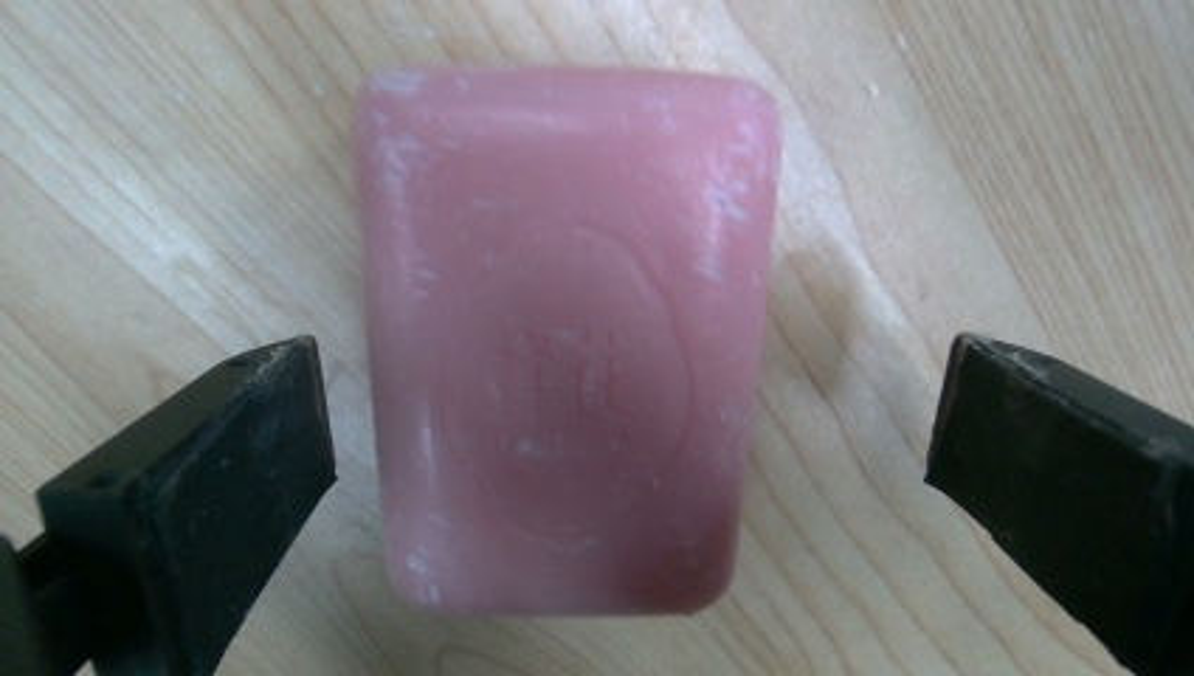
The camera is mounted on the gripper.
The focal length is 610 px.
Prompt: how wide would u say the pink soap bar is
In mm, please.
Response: 47mm

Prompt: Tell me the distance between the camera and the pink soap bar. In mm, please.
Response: 71mm

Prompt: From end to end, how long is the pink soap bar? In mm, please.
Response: 69mm

